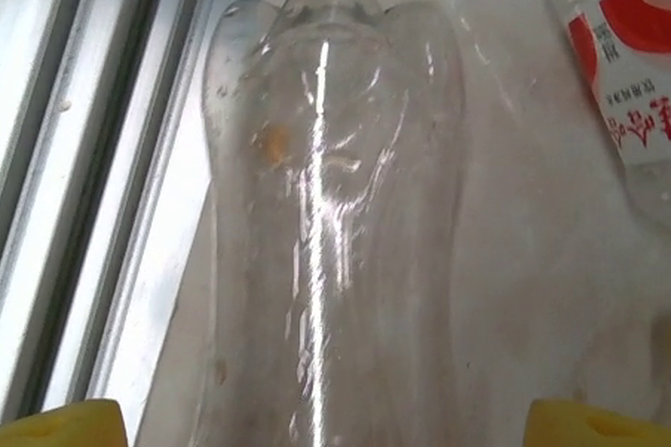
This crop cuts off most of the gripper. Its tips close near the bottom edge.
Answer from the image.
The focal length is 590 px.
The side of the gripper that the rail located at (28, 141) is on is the left.
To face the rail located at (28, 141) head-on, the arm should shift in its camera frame up.
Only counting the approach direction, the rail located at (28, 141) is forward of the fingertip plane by 9 centimetres.
